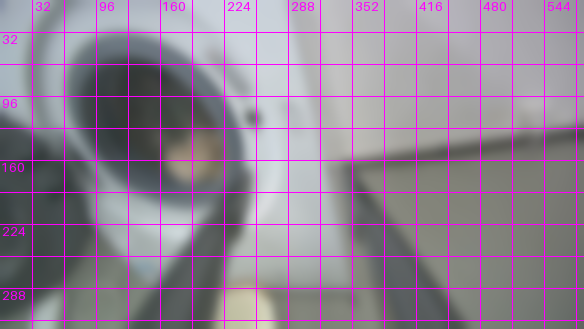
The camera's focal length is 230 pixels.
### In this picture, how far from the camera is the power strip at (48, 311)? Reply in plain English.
About 0.699 metres from the camera.

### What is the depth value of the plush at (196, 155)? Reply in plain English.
It's about 0.567 metres away.

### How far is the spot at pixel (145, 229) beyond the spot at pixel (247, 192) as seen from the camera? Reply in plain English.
Looks like 0.431 metres.

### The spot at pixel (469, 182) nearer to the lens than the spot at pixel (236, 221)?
no

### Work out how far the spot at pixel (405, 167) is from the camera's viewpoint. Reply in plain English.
Somewhere near 0.894 metres.

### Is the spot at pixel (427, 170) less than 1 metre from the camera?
yes

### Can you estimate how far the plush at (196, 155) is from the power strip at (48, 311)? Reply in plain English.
It's about 0.796 metres.

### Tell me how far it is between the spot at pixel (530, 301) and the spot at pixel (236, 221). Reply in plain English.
Just about 0.681 metres.

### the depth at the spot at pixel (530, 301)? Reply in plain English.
Looks like 0.429 metres.

